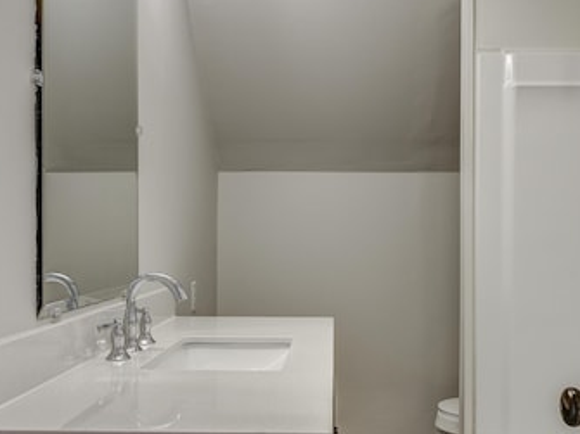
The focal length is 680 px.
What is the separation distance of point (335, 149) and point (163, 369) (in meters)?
1.80

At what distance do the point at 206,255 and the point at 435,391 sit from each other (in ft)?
4.34

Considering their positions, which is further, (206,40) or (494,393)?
(206,40)

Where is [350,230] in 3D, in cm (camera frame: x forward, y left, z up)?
(340, -30, -7)

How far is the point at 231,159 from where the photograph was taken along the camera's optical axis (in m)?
3.40

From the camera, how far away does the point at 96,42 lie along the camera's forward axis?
1783 mm

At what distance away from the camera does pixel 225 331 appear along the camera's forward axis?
7.05 ft

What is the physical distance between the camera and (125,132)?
2.01 m

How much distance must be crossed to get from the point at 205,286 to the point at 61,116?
1644 mm

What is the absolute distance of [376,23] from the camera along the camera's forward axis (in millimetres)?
2841

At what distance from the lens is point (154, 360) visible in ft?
5.70

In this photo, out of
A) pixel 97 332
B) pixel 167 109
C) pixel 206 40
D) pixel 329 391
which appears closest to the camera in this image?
pixel 329 391

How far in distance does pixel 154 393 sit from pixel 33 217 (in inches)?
17.3

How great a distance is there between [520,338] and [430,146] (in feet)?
3.68

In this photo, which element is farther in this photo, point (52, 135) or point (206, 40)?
point (206, 40)

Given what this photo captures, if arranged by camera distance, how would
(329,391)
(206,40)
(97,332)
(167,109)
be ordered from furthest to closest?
(206,40) → (167,109) → (97,332) → (329,391)

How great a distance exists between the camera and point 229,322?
238cm

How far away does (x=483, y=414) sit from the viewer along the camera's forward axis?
8.22 ft

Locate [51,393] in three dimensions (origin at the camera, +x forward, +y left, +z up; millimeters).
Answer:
(1312, 455, -338)

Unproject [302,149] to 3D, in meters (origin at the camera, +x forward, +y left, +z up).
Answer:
(3.34, -0.06, 0.33)

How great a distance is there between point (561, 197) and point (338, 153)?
1169 mm

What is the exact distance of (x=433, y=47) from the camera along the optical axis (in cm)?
291

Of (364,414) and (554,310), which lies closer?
(554,310)
